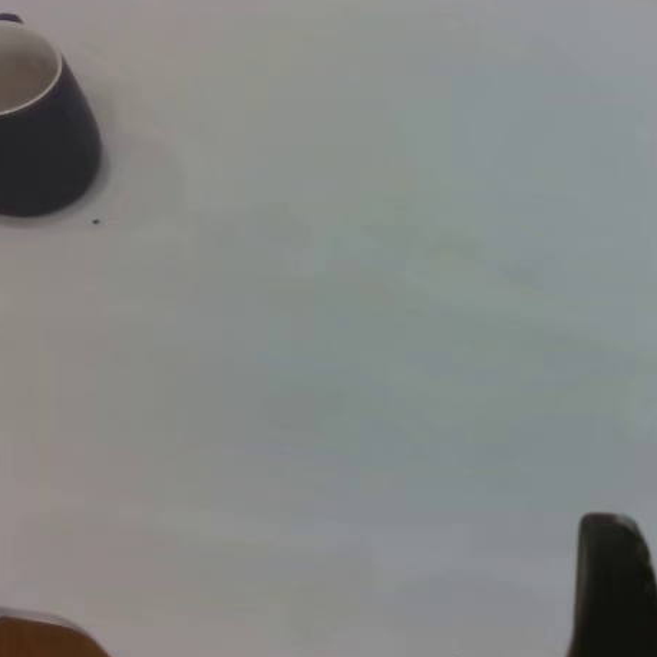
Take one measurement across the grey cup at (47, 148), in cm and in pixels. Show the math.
True span: about 10.4 cm
Endpoints: (47, 40), (47, 214)
Span in pixels = 214 - 40 = 174 px
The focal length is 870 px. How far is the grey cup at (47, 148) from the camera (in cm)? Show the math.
Distance = focal length * true span / span in pixels = 870 * 10.4 / 174 = 52.0 cm
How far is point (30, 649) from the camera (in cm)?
42.7
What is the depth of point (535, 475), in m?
0.496
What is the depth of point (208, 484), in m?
0.475
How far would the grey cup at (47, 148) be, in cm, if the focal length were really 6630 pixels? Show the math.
Distance = focal length * true span / span in pixels = 6630 * 10.4 / 174 = 396.3 cm
